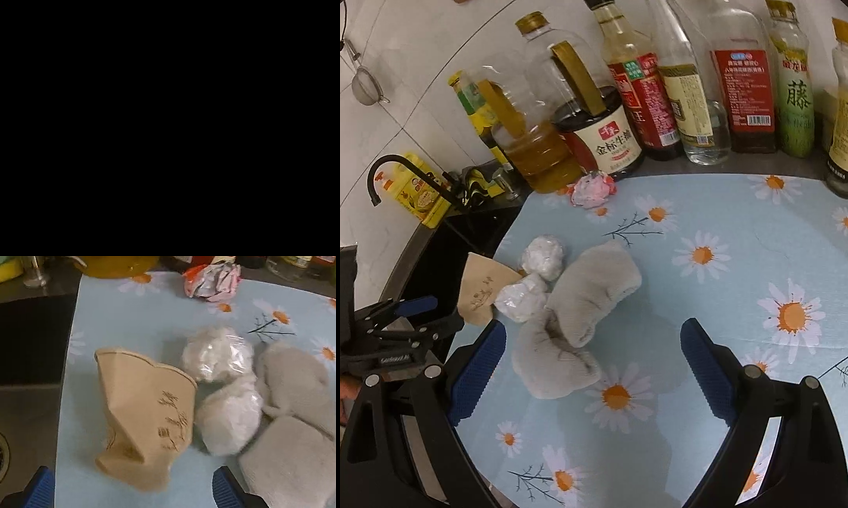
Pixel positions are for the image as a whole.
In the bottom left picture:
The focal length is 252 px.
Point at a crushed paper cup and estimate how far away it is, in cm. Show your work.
Location: (146, 419)
Edge pixels: (135, 487), (147, 357)
Size in pixels = sqrt((147 - 135)^2 + (487 - 357)^2) = 131 px
Actual size ≈ 8.0 cm
Distance from the camera = focal length * actual size / size in pixels = 252 * 8.0 / 131 = 15.4 cm
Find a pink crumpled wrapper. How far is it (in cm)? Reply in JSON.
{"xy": [212, 282], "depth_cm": 23.3}
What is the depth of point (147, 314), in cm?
24.7
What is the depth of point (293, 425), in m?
0.154
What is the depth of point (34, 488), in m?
0.093
